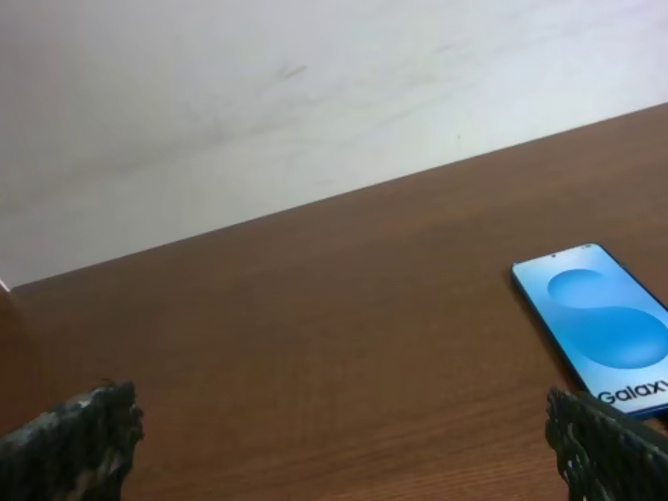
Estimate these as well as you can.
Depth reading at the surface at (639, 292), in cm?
30.5 centimeters.
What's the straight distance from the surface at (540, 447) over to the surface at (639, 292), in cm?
14.0 centimeters.
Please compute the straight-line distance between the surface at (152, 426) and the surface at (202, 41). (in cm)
42.8 centimeters.
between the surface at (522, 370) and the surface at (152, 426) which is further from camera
The surface at (152, 426).
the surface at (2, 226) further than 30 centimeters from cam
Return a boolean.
True
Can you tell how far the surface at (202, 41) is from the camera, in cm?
54.1 centimeters.
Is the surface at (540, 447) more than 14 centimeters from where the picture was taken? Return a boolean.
True
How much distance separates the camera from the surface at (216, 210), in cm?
65.0 centimeters.
